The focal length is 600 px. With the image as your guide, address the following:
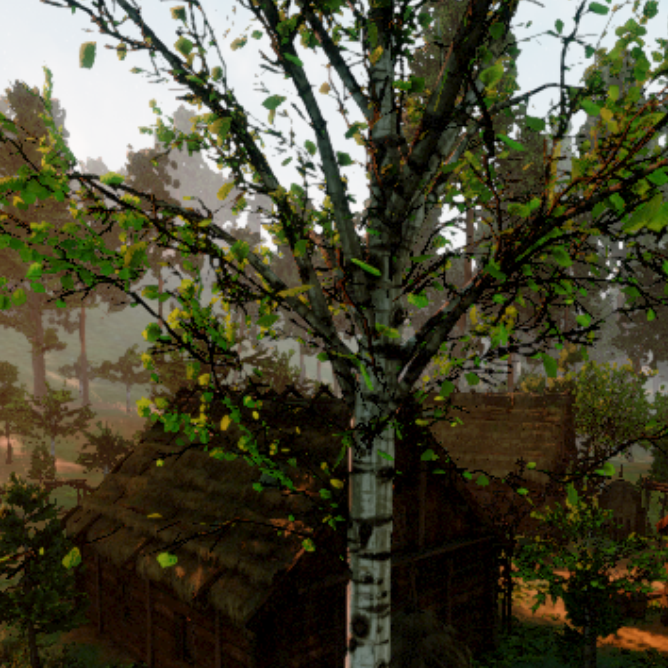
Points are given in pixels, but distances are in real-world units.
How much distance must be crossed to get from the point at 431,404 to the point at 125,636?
2470cm

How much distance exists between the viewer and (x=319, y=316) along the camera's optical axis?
7841 millimetres

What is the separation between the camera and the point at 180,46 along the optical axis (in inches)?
235

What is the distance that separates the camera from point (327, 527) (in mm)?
13277

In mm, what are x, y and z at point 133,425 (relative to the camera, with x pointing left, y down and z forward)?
(20660, 10228, 66205)

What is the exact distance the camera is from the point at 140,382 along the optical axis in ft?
234

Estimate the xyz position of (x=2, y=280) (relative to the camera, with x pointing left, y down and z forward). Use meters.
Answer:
(2.72, -0.37, 5.65)

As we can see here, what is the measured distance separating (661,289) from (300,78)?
7282 centimetres

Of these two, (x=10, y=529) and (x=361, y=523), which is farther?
(x=10, y=529)

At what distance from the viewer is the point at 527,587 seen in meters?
22.5

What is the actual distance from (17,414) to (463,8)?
61.2 metres

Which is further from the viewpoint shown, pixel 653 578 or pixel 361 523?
pixel 653 578

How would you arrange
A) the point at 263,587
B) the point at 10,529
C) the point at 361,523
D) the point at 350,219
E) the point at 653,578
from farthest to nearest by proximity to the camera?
the point at 10,529, the point at 653,578, the point at 263,587, the point at 361,523, the point at 350,219

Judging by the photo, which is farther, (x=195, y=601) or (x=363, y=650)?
(x=195, y=601)

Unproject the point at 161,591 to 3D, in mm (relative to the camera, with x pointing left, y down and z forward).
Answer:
(4716, 7200, 16488)

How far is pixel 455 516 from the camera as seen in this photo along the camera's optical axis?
16.9m

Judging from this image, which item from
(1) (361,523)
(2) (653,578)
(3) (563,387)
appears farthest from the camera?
(3) (563,387)

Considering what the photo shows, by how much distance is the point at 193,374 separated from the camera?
7.09 meters

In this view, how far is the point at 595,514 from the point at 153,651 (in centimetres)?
1361

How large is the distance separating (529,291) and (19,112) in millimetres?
55392

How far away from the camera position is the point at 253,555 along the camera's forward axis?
539 inches

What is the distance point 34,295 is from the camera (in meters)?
71.2

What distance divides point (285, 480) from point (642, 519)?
1071 inches
